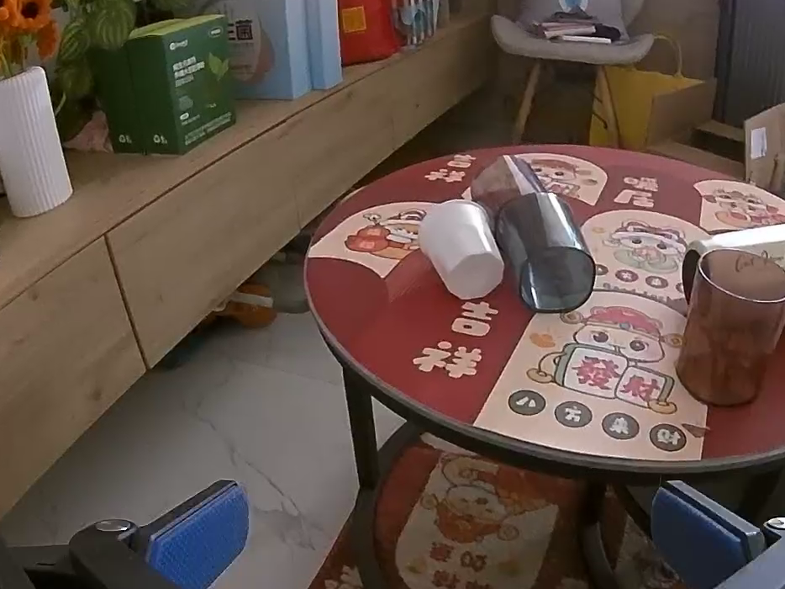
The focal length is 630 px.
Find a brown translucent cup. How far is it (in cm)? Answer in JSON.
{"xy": [730, 365], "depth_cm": 38.4}
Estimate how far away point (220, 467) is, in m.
0.966
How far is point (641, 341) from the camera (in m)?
0.464
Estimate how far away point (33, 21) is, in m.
0.610
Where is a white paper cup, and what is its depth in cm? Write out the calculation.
Position in the image: (455, 232)
Edge pixels: (444, 202), (476, 298)
Size in the image = sqrt((476 - 444)**2 + (298 - 202)**2) = 101 px
Physical size ~ 8.4 cm
Depth = focal length * physical size / size in the image = 630 * 8.4 / 101 = 52.4 cm
